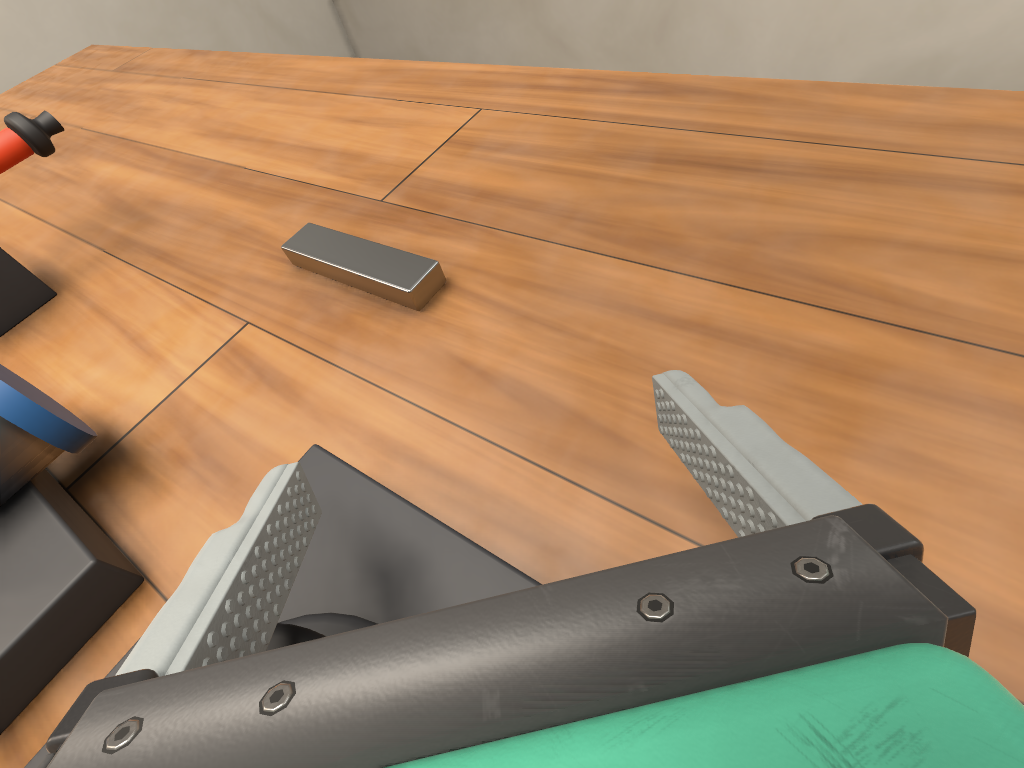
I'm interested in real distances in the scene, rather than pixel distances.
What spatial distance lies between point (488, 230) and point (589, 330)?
121 mm

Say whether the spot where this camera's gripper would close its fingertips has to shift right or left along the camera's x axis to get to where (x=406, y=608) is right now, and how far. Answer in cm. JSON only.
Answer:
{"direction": "left", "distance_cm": 2.6}

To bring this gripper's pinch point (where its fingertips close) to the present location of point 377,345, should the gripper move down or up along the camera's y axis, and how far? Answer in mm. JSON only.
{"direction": "up", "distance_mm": 42}

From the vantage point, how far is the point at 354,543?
7.61 inches

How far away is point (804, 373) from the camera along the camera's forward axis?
239 millimetres

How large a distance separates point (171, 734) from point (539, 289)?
272 mm

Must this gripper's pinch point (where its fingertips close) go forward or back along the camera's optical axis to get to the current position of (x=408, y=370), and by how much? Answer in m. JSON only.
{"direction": "forward", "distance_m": 0.132}

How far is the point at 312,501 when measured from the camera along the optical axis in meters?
0.162

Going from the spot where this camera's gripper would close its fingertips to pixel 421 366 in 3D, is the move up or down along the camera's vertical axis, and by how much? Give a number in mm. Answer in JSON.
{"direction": "up", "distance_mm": 29}

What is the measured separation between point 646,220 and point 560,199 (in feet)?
0.216

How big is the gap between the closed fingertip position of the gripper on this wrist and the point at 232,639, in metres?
0.081

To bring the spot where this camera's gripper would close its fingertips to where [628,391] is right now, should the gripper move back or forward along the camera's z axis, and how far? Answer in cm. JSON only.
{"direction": "forward", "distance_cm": 9.1}

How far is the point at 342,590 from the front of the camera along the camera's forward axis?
18.3cm

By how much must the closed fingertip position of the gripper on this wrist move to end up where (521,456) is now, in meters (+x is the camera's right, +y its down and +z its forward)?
(0.014, 0.015, 0.082)

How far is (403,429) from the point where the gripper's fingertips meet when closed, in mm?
118

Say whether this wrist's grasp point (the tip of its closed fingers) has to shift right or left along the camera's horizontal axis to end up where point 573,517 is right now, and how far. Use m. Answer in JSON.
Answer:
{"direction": "right", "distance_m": 0.035}

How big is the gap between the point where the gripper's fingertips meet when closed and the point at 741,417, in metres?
0.076

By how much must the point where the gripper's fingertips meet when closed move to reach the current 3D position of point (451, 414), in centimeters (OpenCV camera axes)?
(-2.2, -0.3, 10.6)

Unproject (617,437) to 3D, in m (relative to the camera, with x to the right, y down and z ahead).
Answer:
(0.049, 0.025, 0.241)

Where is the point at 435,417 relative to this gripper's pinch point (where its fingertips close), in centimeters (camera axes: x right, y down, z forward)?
(-3.1, -0.2, 10.8)
